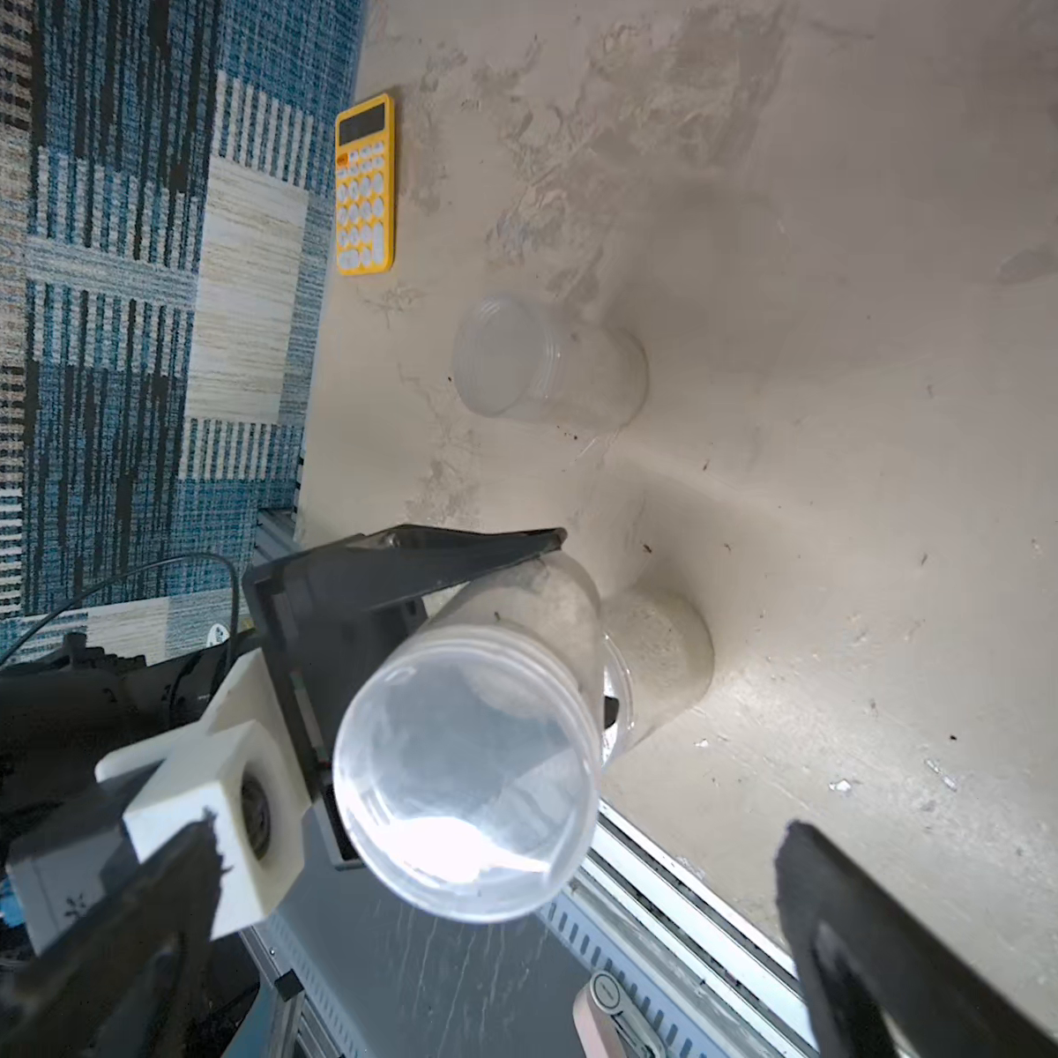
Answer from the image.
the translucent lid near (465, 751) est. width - 5 centimeters
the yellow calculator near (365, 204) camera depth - 57 centimeters
